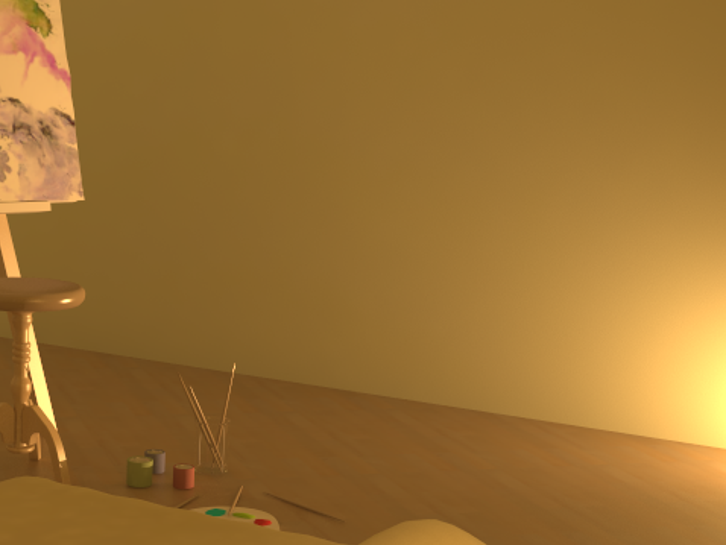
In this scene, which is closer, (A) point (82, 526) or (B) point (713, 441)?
(A) point (82, 526)

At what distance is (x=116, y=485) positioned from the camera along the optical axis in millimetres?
3735

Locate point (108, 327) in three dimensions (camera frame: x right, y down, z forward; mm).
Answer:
(-1069, 229, 5589)

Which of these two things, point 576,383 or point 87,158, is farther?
point 87,158

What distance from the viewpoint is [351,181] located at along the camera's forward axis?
5.09m

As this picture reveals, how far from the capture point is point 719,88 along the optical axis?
4.55 metres

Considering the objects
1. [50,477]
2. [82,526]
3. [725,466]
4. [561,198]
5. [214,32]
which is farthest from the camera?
[214,32]

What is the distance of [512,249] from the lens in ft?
16.0

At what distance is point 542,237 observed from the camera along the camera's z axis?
4.82 m

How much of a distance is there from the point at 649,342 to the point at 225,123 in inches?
71.4

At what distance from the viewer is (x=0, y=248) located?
13.6 ft

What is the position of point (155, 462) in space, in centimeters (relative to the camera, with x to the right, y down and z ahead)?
(-60, 55, 386)

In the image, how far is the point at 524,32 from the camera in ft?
15.7

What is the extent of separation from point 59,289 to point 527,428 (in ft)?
5.94

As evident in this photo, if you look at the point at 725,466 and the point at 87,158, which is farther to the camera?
the point at 87,158

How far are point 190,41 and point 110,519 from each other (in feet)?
11.4

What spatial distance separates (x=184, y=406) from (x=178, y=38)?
1519mm

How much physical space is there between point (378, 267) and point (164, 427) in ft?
3.63

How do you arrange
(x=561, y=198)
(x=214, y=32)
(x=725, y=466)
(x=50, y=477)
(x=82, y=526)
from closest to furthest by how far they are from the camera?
1. (x=82, y=526)
2. (x=50, y=477)
3. (x=725, y=466)
4. (x=561, y=198)
5. (x=214, y=32)

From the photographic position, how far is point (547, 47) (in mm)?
4756

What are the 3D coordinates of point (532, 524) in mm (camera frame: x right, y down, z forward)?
(453, 678, 3646)

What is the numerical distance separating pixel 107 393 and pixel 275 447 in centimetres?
89

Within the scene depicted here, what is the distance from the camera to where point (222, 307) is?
536cm
